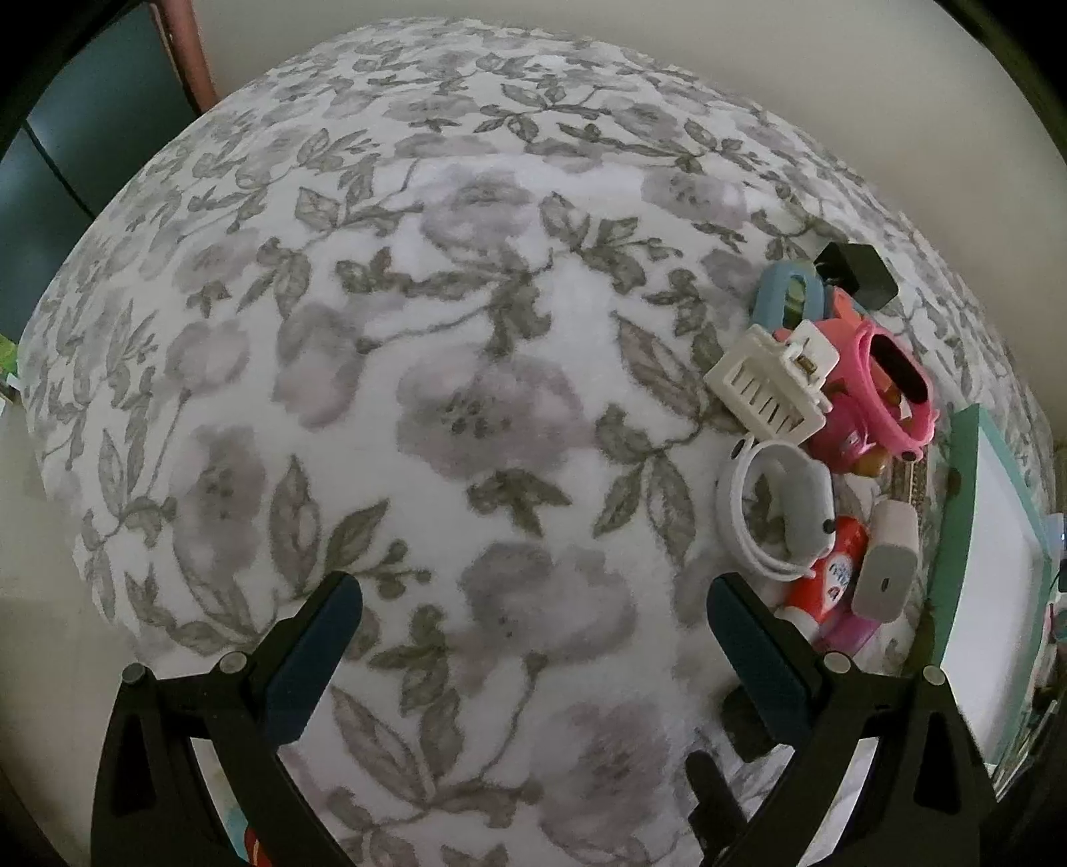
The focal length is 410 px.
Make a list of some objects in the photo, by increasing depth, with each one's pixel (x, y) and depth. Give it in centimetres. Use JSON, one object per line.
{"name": "red glue stick", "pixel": [810, 601], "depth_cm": 13.5}
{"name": "purple plastic object", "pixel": [851, 632], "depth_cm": 13.8}
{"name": "white headphones", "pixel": [802, 485], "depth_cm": 14.6}
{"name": "white plastic hair clip", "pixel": [773, 387], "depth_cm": 14.6}

